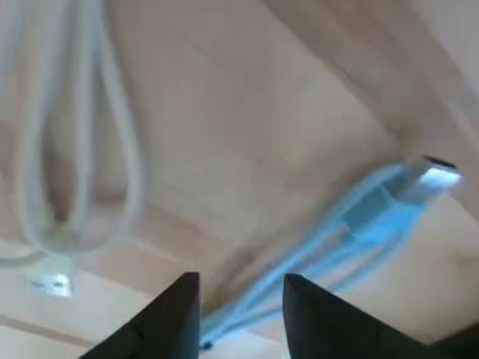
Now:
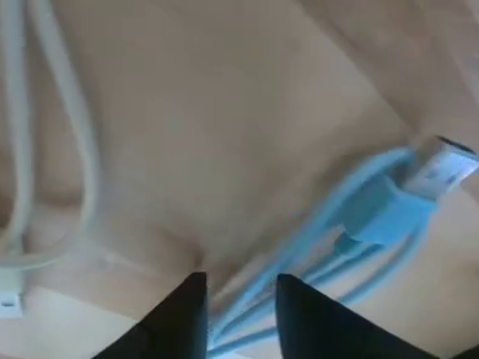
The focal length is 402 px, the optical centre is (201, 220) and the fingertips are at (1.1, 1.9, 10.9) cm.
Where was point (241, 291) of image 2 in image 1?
[258, 277]
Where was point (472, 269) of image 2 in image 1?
[457, 261]
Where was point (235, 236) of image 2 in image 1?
[252, 230]
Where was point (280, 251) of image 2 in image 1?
[292, 244]
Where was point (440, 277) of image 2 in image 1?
[429, 267]
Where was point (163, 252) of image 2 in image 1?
[190, 242]
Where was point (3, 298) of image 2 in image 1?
[55, 279]
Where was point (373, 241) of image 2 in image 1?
[369, 239]
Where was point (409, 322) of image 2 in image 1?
[398, 305]
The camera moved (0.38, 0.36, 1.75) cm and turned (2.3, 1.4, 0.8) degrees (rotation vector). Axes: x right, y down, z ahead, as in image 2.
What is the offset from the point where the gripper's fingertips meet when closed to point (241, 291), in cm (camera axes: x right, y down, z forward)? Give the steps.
Match in image 1: (258, 277)
Lens distortion: small
With the camera's turn undone = (258, 277) rotated by (-2.3, -1.4, -0.8) degrees = (249, 293)
Shift in x = 249 - 241 = 8 px, too small to triangulate
Estimated depth ≈ 11.0 cm
Right of the camera = (x - centre x) * depth / focal length = (241 - 201) * 11.0 / 402 = 1.1 cm
Down from the camera = (y - centre y) * depth / focal length = (291 - 220) * 11.0 / 402 = 1.9 cm
Offset = (right, down, depth) - fingertips = (1.1, 1.9, 11.0) - (1.1, 1.9, 10.9) = (0.0, 0.0, 0.1) cm
Between the fingers? yes
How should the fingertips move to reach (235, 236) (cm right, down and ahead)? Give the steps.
Match in image 1: (252, 230)
Lens distortion: small
With the camera's turn undone = (252, 230) rotated by (-2.3, -1.4, -0.8) degrees = (242, 245)
Shift in y = 245 - 236 = 9 px, too small to triangulate
Estimated depth ≈ 9.8 cm
Right of the camera = (x - centre x) * depth / focal length = (235 - 201) * 9.8 / 402 = 0.8 cm
Down from the camera = (y - centre y) * depth / focal length = (236 - 220) * 9.8 / 402 = 0.4 cm
Offset = (right, down, depth) - fingertips = (0.8, 0.4, 9.8) - (1.1, 1.9, 10.9) = (-0.3, -1.5, -1.1) cm
Between the fingers? maybe
